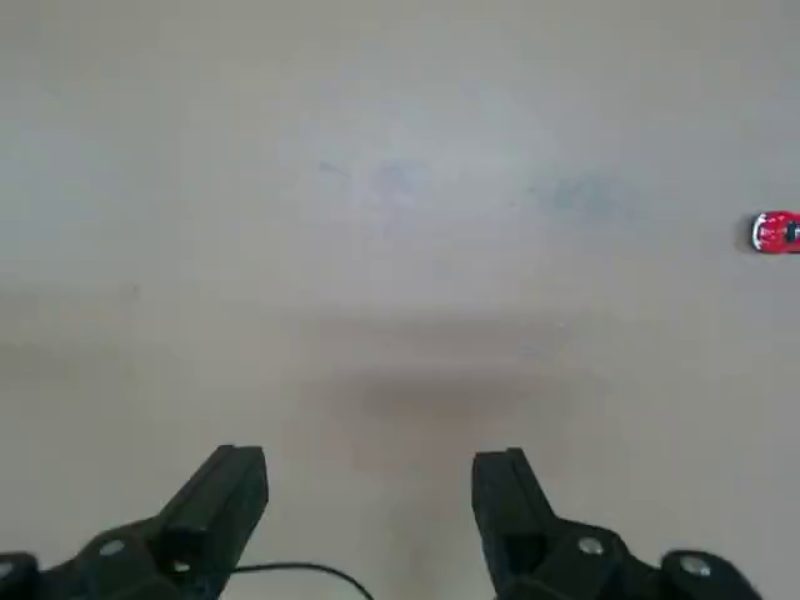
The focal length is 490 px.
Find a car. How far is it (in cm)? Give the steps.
Location: (776, 233)
Edge pixels: (775, 211), (775, 254)
Apparent size = 254 - 211 = 43 px
Real size ~ 4.8 cm
Distance from the camera = focal length * real size / apparent size = 490 * 4.8 / 43 = 54.7 cm
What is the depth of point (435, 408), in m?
0.599
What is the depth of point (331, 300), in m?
0.586
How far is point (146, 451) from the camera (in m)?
0.628
